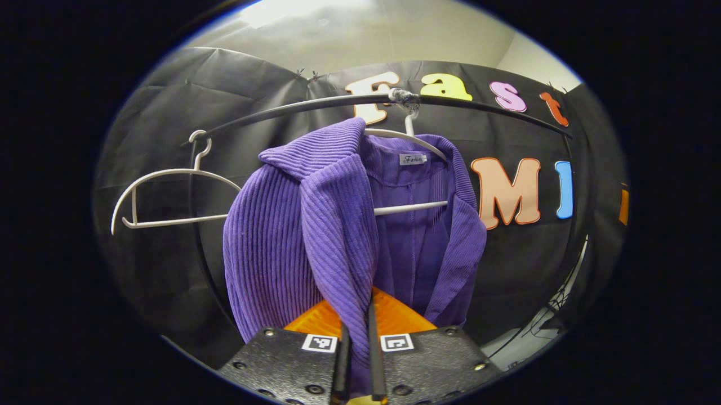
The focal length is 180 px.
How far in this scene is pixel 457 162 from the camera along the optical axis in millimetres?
210

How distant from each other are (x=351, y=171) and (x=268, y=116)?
0.691 feet

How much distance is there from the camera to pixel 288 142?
70.5cm

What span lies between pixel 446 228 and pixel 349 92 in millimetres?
850

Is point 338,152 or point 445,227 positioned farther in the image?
point 445,227

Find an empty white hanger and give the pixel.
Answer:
(170, 172)

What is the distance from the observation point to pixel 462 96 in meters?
0.52

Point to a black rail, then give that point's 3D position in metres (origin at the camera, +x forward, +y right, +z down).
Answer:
(282, 109), at (0.208, -0.111, -0.156)

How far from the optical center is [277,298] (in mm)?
93

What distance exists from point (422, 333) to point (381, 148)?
179mm

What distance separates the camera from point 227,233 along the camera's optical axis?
84 mm

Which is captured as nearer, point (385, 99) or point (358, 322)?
point (358, 322)

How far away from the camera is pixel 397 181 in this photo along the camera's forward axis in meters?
0.20

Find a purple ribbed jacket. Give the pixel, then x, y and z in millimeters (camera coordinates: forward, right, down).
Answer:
(271, 236), at (95, -52, 21)

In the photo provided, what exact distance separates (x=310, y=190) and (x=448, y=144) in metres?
0.21

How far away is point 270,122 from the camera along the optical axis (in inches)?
24.24

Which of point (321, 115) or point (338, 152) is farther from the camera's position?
point (321, 115)

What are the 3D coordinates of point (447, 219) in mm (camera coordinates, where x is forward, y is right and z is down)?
(226, 120, 22)

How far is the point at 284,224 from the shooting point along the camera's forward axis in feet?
0.33

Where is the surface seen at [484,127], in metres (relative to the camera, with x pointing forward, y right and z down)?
(0.492, 0.462, -0.326)
